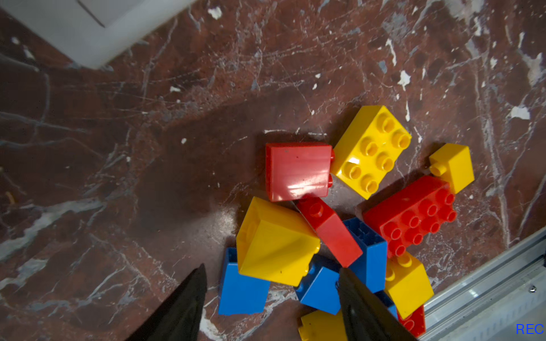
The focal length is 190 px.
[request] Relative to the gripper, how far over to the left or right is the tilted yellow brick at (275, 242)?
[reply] Right by 0.3 centimeters
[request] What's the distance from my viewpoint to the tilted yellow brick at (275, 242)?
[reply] 10.6 centimeters
